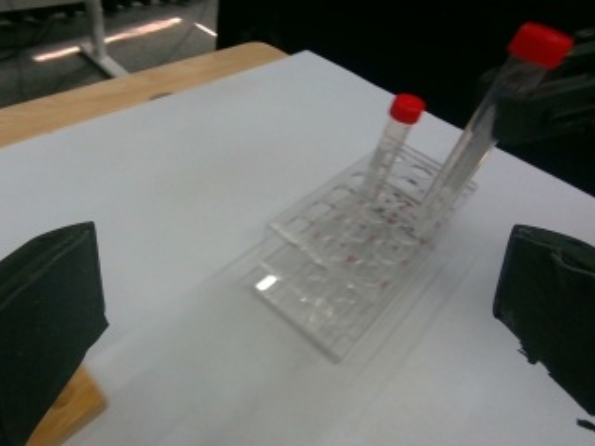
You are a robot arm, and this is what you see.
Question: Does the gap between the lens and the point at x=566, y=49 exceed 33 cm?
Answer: No

